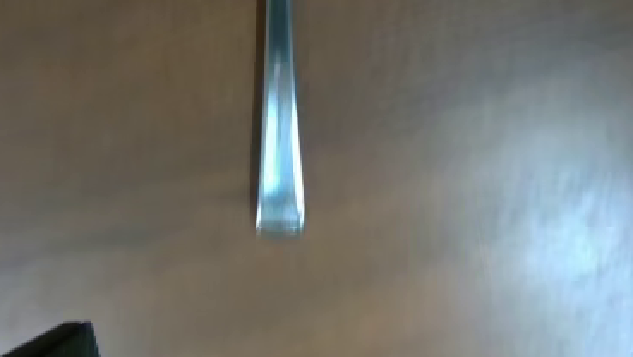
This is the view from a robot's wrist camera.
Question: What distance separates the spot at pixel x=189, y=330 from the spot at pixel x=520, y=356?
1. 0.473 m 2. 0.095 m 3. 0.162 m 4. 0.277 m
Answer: 3

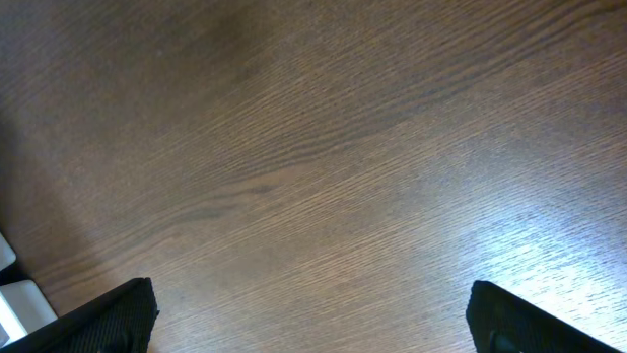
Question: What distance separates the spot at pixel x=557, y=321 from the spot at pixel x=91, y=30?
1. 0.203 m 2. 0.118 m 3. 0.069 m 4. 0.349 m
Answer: 4

